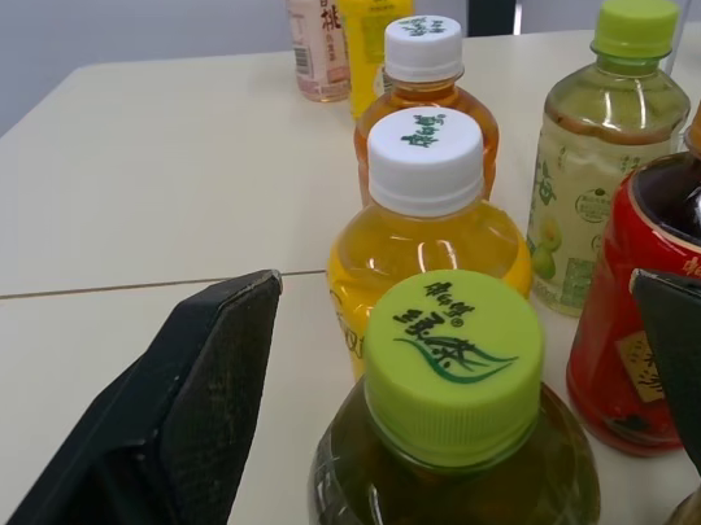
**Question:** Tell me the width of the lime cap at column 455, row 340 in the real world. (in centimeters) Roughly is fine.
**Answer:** Close to 3 centimetres.

